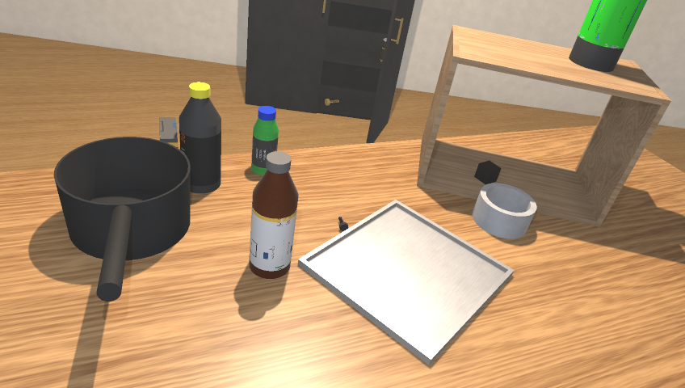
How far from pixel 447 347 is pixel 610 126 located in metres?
0.575

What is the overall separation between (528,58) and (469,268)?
0.369 metres

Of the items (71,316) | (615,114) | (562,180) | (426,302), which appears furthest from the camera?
(562,180)

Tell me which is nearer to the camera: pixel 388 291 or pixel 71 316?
pixel 71 316

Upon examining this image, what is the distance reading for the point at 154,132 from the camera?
7.763 feet

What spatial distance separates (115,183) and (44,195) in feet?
0.335

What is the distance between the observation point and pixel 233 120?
2.579 metres

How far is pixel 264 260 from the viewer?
0.656m

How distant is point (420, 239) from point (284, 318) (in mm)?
271

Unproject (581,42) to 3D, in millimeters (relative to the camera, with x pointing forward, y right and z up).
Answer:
(833, 401, 254)

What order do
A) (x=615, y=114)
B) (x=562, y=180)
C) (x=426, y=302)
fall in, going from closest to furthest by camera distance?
(x=426, y=302) → (x=615, y=114) → (x=562, y=180)

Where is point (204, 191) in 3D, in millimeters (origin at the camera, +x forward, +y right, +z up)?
(807, -224, 5)

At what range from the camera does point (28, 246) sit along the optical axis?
2.161 ft

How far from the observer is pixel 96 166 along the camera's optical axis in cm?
73.2

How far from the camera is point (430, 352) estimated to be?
1.973ft

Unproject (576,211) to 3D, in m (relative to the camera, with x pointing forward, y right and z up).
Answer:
(0.914, 0.431, -0.032)

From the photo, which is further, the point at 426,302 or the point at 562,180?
the point at 562,180

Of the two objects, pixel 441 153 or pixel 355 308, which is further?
pixel 441 153

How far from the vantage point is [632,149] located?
82.6cm

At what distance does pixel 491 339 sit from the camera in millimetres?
646

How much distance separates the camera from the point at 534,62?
81.7cm

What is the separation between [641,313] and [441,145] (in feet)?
1.580

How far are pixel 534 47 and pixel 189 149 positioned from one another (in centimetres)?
62.6
